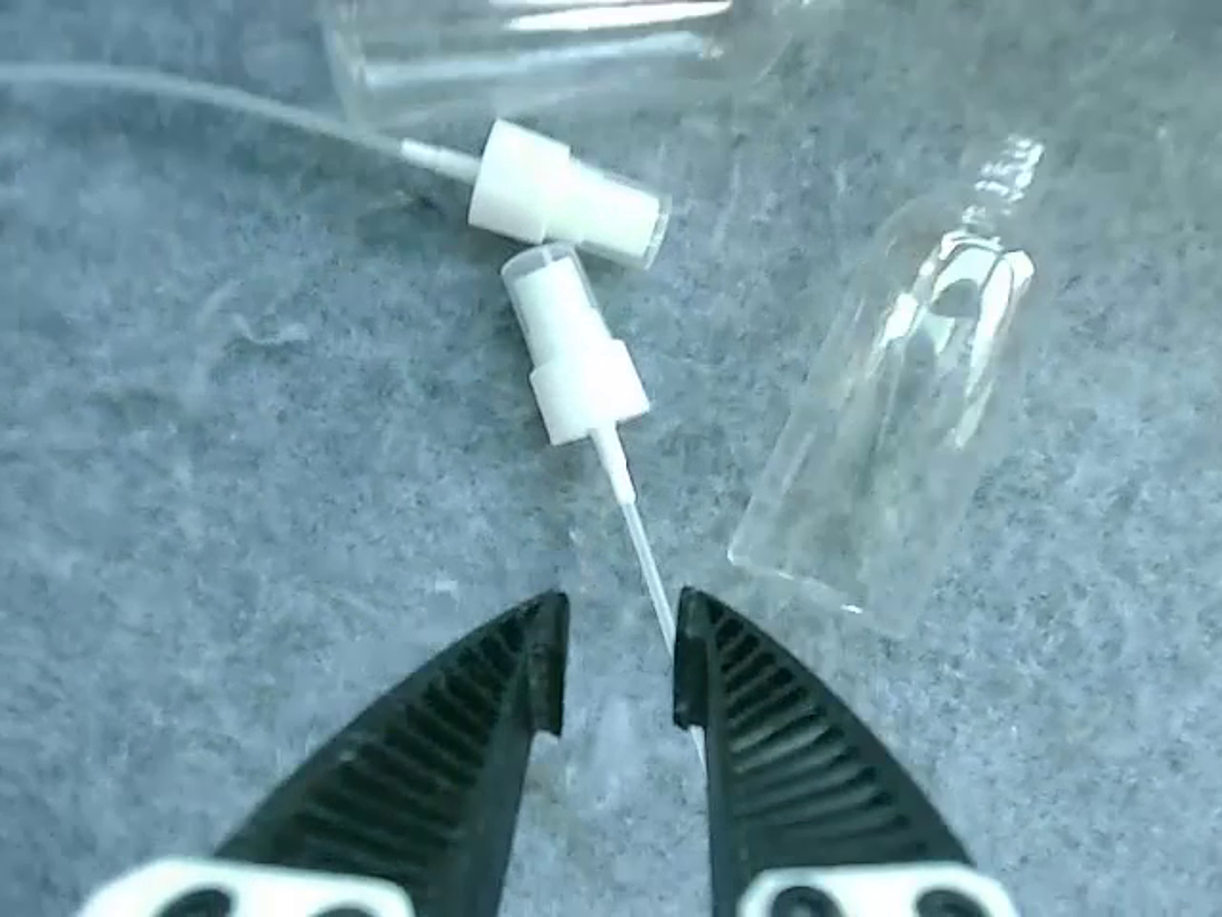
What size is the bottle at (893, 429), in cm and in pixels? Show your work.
Real size ≈ 12.7 cm
Endpoints: (816, 602), (1025, 137)
Size in pixels = √((1025 − 816)² + (602 − 137)²) = 510 px
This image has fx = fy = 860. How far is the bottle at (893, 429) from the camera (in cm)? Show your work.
Depth = focal length × real size / size in pixels = 860 × 12.7 / 510 = 21.4 cm
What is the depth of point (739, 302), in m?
0.203
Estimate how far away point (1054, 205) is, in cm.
21.5
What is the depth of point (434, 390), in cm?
19.3
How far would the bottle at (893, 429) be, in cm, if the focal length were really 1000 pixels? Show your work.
Depth = focal length × real size / size in pixels = 1000 × 12.7 / 510 = 24.9 cm
